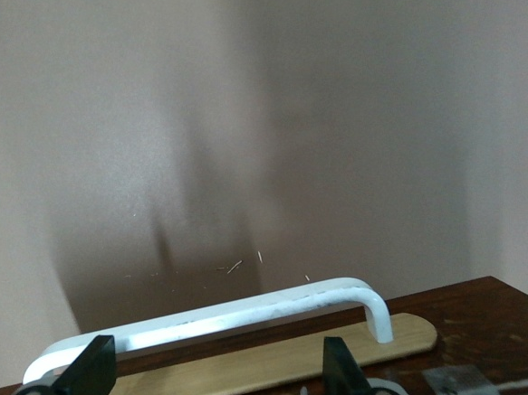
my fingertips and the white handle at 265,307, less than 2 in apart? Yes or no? yes
